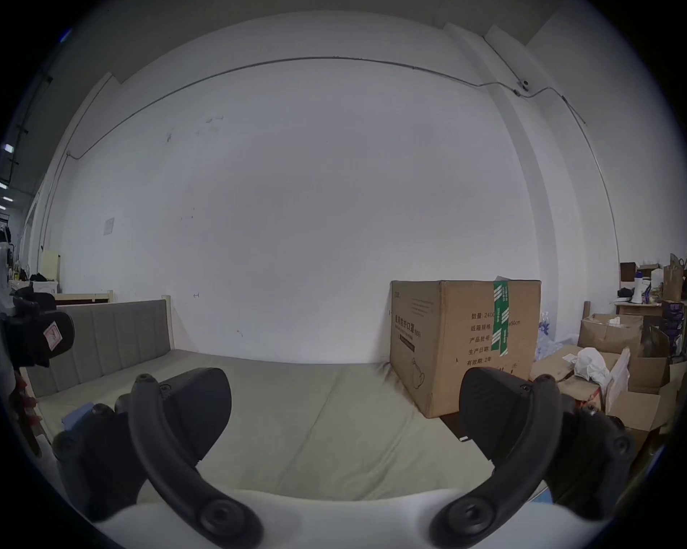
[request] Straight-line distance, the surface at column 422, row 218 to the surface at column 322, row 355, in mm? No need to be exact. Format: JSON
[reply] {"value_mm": 1066}
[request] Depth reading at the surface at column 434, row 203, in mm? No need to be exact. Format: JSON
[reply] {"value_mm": 1243}
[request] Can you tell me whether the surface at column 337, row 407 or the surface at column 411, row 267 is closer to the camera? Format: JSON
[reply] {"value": "surface at column 337, row 407"}
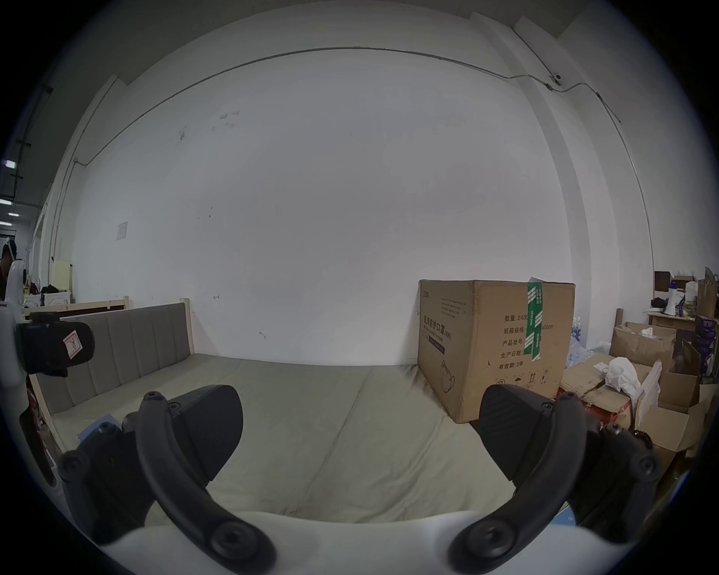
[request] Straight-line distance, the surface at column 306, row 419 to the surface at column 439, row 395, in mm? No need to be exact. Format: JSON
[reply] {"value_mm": 545}
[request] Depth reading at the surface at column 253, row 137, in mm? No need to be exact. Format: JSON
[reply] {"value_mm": 1146}
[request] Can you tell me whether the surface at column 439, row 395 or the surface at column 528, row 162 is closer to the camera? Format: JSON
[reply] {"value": "surface at column 439, row 395"}
